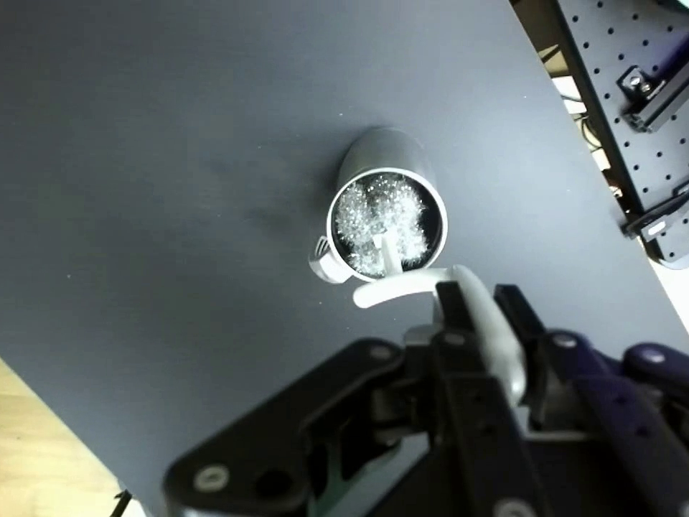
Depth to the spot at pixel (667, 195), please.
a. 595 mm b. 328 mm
a.
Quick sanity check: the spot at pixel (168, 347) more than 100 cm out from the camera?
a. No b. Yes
a.
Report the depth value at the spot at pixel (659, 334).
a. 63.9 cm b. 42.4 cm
a.
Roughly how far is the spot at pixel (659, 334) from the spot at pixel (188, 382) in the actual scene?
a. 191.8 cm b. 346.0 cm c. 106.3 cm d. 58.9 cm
d.
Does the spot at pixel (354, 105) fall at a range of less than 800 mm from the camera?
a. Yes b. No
a.
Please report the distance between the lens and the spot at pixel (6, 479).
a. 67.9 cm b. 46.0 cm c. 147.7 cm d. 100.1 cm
c.
